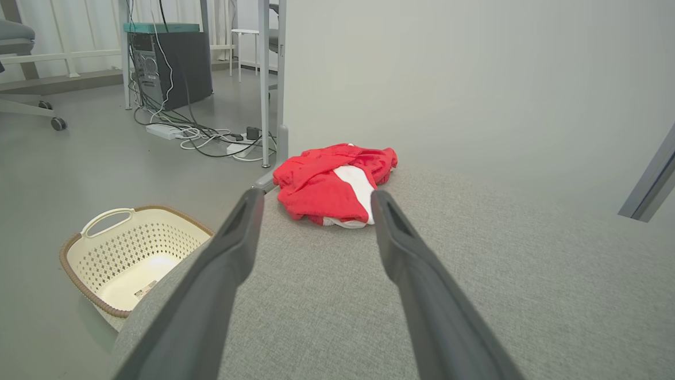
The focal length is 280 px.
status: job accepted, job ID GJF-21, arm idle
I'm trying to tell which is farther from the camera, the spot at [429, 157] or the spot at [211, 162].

the spot at [211, 162]

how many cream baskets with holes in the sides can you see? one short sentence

There is one cream basket.

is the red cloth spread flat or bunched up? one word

Bunched

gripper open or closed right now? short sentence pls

The gripper is open.

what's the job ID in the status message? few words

Job ID GJF-21

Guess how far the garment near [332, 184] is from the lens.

35.5 cm

